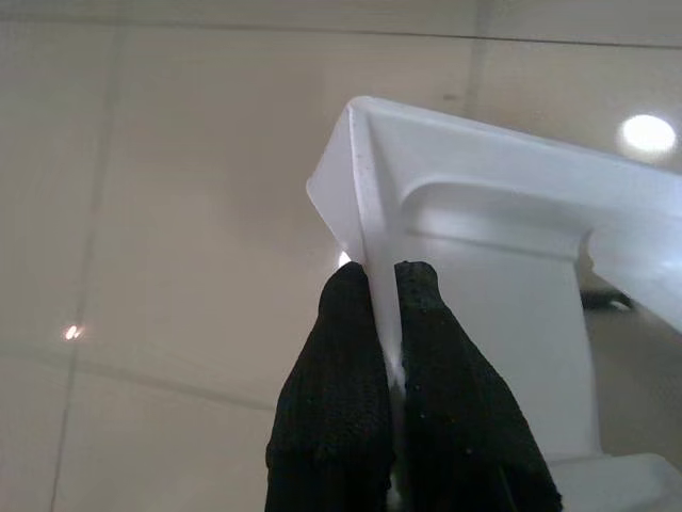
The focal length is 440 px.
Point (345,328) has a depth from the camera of 7.0 cm.
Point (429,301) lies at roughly 7.5 cm from the camera.
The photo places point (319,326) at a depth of 7.1 cm.
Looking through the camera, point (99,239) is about 69.4 cm away.
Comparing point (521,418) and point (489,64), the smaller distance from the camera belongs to point (521,418).
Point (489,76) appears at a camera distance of 55.6 cm.
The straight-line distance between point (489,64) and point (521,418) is 58.8 cm.
